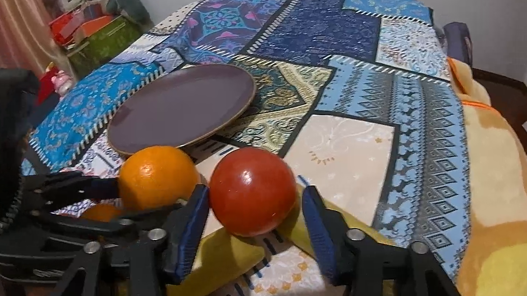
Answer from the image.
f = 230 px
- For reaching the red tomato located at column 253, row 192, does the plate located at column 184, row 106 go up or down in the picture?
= down
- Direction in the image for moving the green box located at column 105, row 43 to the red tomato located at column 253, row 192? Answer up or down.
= down
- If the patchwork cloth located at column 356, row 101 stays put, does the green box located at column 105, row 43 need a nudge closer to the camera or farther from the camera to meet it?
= closer
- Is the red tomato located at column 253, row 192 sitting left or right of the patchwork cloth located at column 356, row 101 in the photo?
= left
